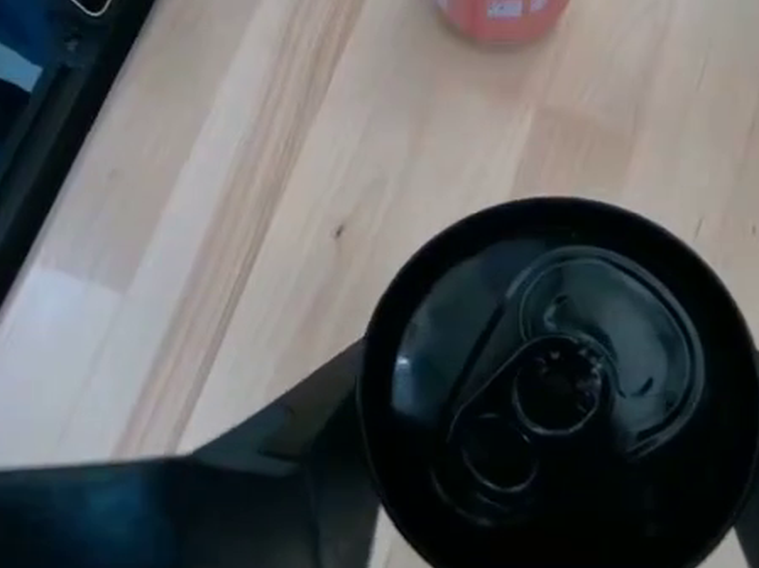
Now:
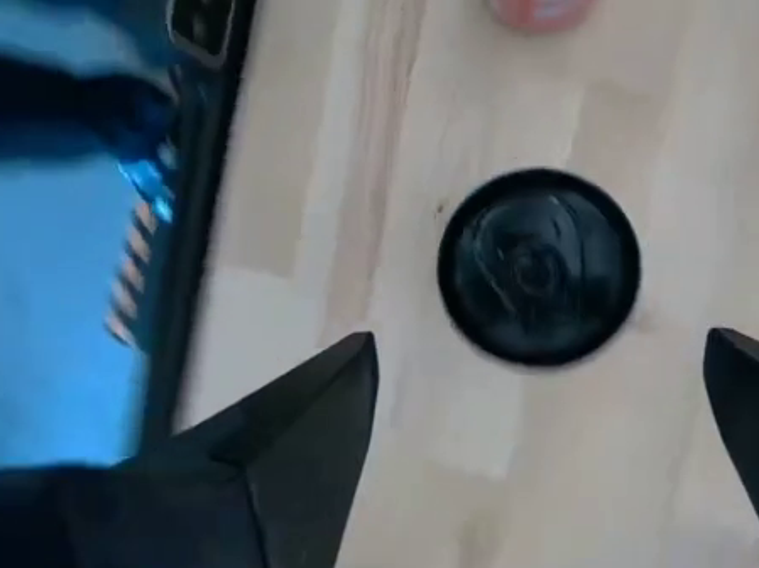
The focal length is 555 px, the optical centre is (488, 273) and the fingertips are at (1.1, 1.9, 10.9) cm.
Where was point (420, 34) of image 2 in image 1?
[352, 29]
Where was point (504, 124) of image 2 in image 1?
[436, 141]
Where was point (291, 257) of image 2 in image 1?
[135, 268]
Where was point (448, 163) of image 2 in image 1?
[360, 178]
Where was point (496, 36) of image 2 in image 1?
[440, 46]
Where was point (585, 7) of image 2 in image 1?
[552, 19]
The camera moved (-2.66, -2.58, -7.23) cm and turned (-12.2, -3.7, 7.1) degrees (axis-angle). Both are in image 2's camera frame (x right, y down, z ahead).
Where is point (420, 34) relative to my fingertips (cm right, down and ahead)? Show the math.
Match in image 1: (352, 29)
Lens distortion: small
Corrected for the turn = (352, 29) rotated by (12.2, 3.7, -7.1) degrees = (335, -103)
Parallax in y = -103 - 34 = -137 px
Pixels from centre = -103 - 273 = -376 px
Depth = (focal length * move down - pixels from centre * move ahead) / parallax = (555 * (-2.58) - (-376) * (-7.23)) / (-137) = (-1431.9 - 2718.48) / (-137) = -4150.38 / (-137) = 30.3 cm
Right of the camera = (x - centre x) * depth / focal length = (420 - 488) * 30.3 / 555 = -3.7 cm
Down from the camera = (y - centre y) * depth / focal length = (34 - 273) * 30.3 / 555 = -13.0 cm
From the fingertips = (right, down, depth) - fingertips = (-3.7, -13.0, 30.3) - (1.1, 1.9, 10.9) = (-4.8, -14.9, 19.4) cm
If I closed now, would that point be between the fingertips? no
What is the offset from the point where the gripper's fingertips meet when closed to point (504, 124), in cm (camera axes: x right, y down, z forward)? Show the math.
Match in image 1: (436, 141)
Lens distortion: small
Corrected for the turn = (436, 141) rotated by (12.2, 3.7, -7.1) degrees = (445, 15)
Parallax in y = 15 - 124 = -109 px
Pixels from centre = 15 - 273 = -258 px
Depth = (focal length * move down - pixels from centre * move ahead) / parallax = (555 * (-2.58) - (-258) * (-7.23)) / (-109) = (-1431.9 - 1865.34) / (-109) = -3297.24 / (-109) = 30.2 cm
Right of the camera = (x - centre x) * depth / focal length = (504 - 488) * 30.2 / 555 = 0.9 cm
Down from the camera = (y - centre y) * depth / focal length = (124 - 273) * 30.2 / 555 = -8.1 cm
From the fingertips = (right, down, depth) - fingertips = (0.9, -8.1, 30.2) - (1.1, 1.9, 10.9) = (-0.2, -10.0, 19.3) cm
If I closed now, would that point be between the fingertips? no
